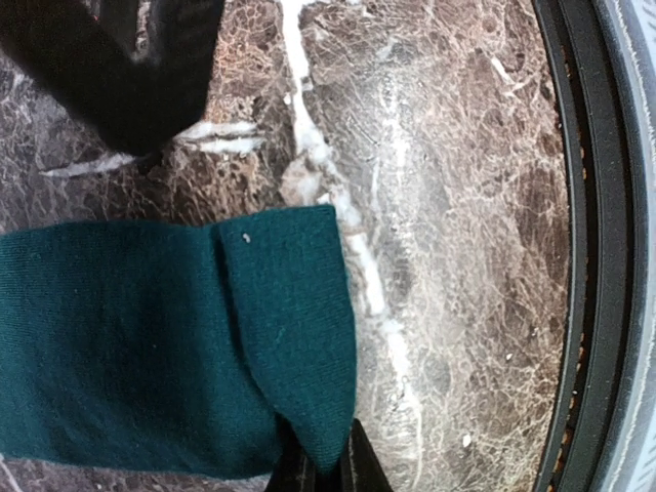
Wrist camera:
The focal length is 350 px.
According to the wrist camera, the dark teal-green fabric sock sits relative to the claw's center line at 2.4 cm up.
The sideways correction needed to align the end effector with the dark teal-green fabric sock is 4.6 cm to the left.
In the gripper's forward direction, the gap from the tips to the dark teal-green fabric sock measures 0.9 cm.
